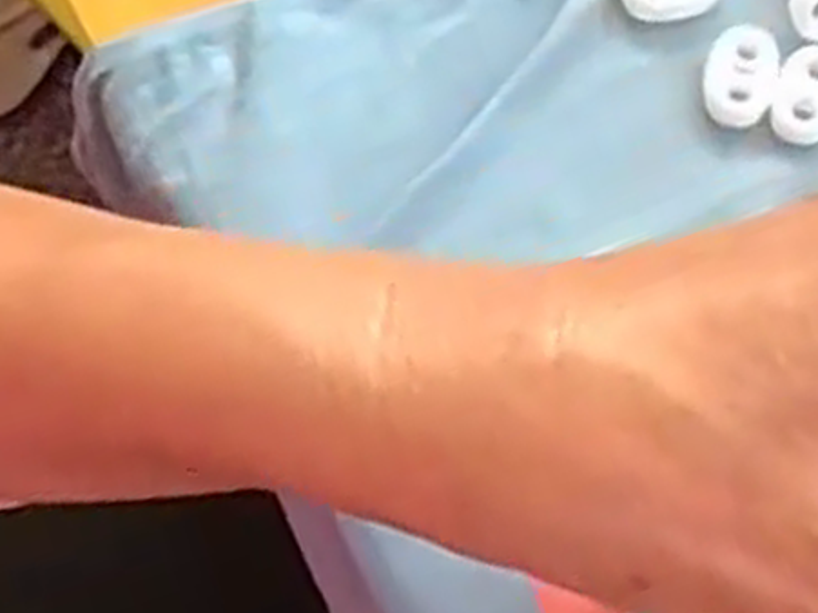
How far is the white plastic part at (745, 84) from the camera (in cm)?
30.9
